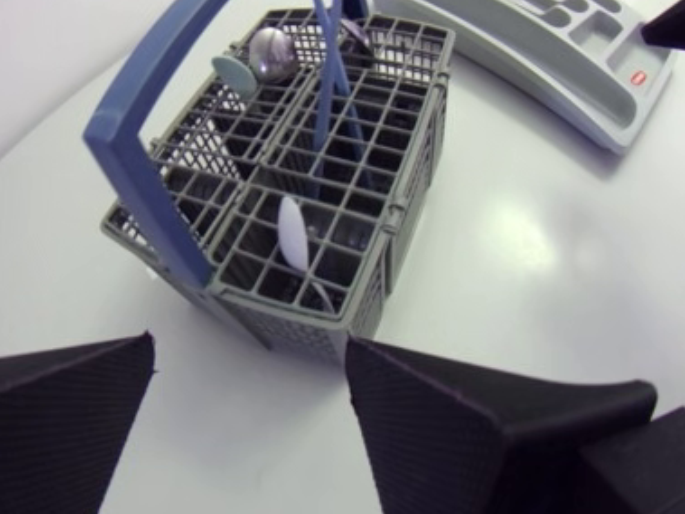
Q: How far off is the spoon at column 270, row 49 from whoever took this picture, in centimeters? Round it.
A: 22cm
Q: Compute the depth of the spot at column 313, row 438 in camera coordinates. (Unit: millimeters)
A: 249mm
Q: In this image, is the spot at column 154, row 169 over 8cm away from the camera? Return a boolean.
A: true
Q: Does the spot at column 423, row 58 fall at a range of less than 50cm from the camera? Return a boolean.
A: true
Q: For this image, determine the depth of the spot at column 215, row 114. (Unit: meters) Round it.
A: 0.22m
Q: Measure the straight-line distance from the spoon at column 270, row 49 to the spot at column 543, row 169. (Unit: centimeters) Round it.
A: 25cm
